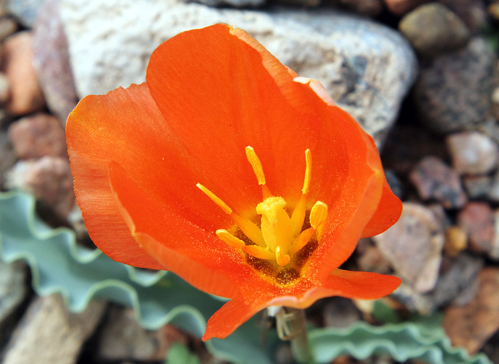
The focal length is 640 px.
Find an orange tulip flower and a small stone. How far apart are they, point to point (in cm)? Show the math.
Orange tulip flower: at (231, 178), depth: about 11.8 cm
Small stone: at (414, 246), depth: about 15.3 cm
Gap in the image plane: about 4.5 cm
Depth gap = 15.3 - 11.8 = 3.5 cm
Distance = sqrt(gap in the image plane^2 + depth gap^2) = sqrt(4.5^2 + 3.5^2) = 5.7 cm
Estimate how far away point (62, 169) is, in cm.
17.0
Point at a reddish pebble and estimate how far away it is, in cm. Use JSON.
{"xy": [38, 137], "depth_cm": 17.5}
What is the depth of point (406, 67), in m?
0.157
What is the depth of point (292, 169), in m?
0.117
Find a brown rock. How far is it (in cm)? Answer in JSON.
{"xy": [457, 88], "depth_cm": 16.9}
